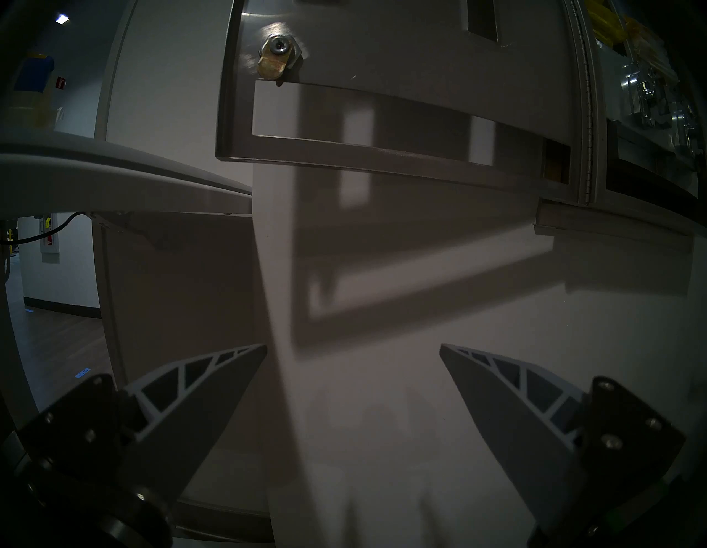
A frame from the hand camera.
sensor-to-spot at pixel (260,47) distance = 15 centimeters
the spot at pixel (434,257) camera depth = 26 centimeters
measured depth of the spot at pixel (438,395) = 29 centimeters
